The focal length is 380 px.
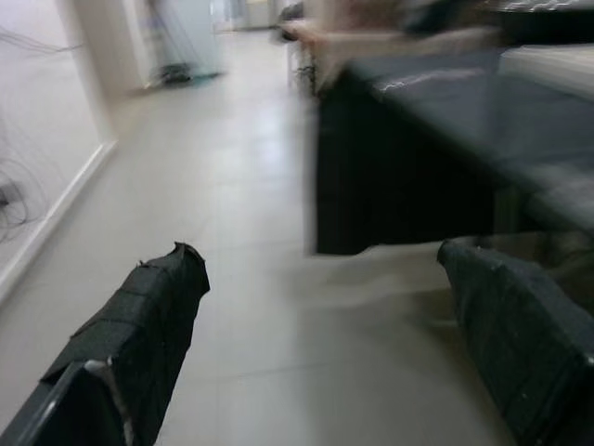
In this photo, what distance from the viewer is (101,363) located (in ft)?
0.201

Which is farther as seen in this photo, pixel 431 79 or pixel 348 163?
pixel 348 163

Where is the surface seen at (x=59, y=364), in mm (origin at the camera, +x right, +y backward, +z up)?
(-40, -63, -24)

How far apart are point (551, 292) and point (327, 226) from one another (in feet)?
3.077

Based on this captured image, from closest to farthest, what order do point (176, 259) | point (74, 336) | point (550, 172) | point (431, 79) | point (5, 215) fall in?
point (74, 336), point (176, 259), point (550, 172), point (431, 79), point (5, 215)

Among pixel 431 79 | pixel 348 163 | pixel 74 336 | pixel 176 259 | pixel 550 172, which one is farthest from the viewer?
pixel 348 163

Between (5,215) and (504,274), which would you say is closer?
(504,274)

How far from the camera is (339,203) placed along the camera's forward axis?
0.970 meters

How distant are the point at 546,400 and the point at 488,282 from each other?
25mm

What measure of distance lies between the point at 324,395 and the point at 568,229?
784mm

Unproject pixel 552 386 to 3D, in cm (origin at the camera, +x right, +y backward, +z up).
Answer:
(4.2, -6.2, -2.7)

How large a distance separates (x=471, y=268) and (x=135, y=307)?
0.245 feet

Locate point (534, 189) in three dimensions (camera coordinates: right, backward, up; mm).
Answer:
(206, -328, 30)

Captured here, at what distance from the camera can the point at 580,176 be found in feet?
1.139

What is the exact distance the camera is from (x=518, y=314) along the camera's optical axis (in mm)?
72

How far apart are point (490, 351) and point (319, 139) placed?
0.838 meters

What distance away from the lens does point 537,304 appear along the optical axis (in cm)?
6.8

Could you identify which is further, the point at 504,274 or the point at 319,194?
the point at 319,194

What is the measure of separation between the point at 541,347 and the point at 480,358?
24 mm

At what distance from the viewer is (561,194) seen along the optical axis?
32.0 centimetres

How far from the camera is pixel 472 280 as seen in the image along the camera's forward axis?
89mm

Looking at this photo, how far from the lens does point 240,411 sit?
90.3 cm

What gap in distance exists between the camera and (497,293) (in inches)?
3.07
